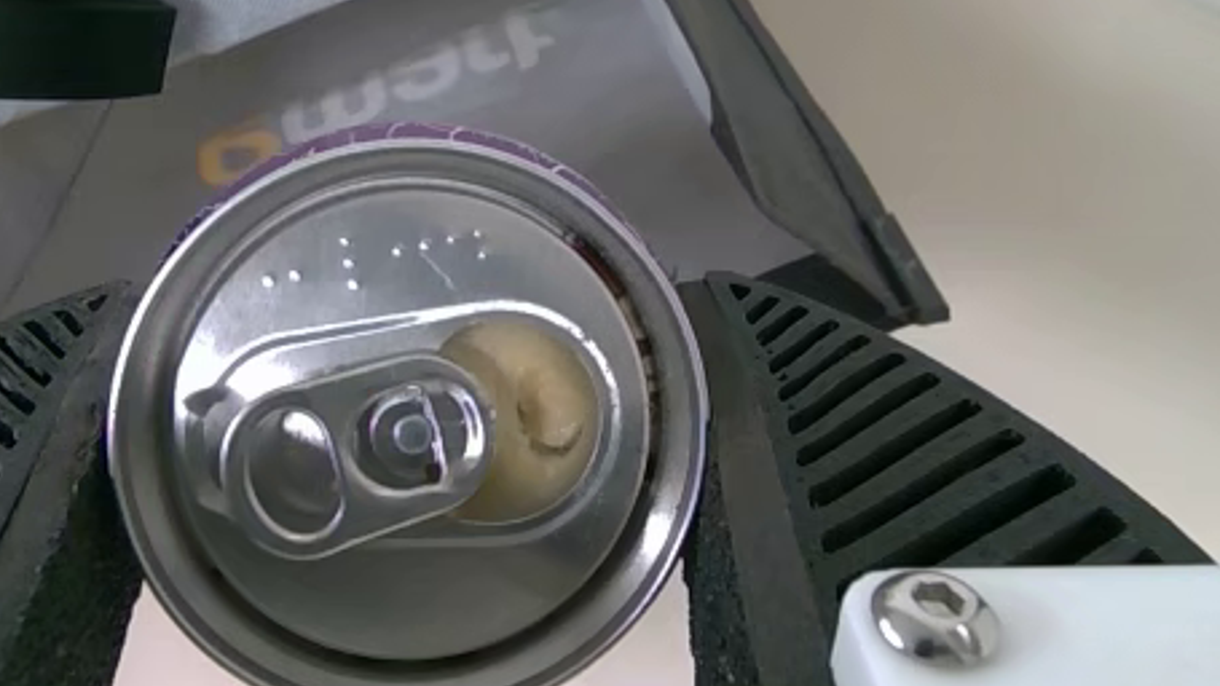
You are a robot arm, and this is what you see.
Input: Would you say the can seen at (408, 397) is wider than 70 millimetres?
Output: no
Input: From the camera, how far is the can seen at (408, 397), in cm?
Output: approx. 9.3 centimetres
